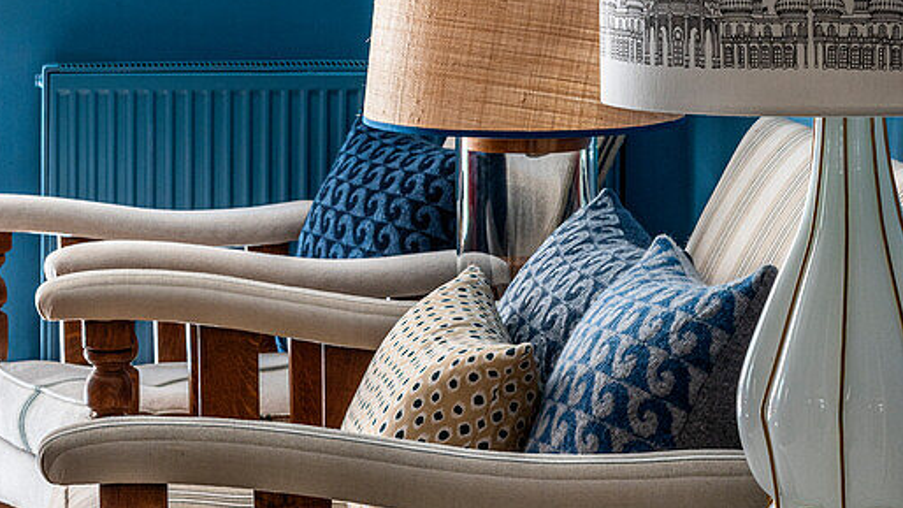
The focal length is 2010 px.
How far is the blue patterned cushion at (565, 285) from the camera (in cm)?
230.5
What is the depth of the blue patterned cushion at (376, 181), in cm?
310.2
